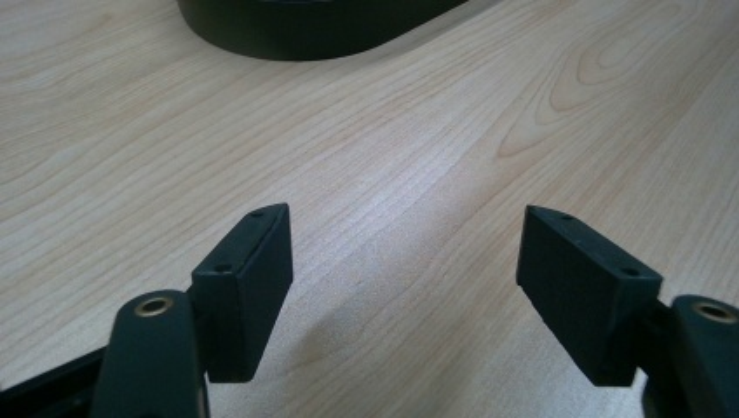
| the surface at [487, 103] depth value | 184 mm. |
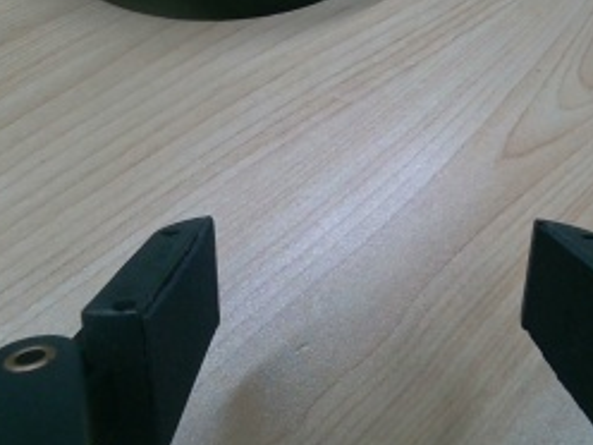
| the surface at [474, 70] depth value | 175 mm. |
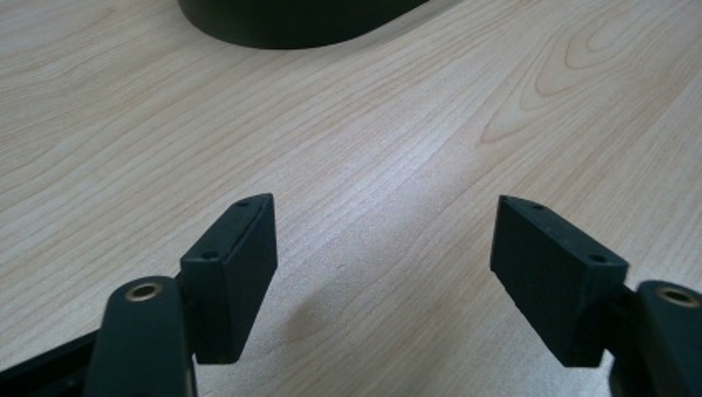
| the surface at [131, 179] depth value | 146 mm. |
